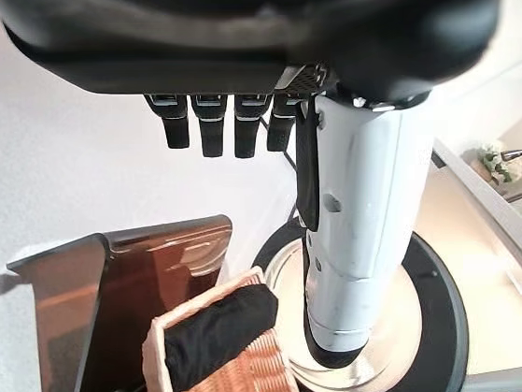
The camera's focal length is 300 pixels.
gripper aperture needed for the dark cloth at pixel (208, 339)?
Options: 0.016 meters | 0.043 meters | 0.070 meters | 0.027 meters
0.070 meters
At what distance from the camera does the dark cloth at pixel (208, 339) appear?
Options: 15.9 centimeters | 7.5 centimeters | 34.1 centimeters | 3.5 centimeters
34.1 centimeters
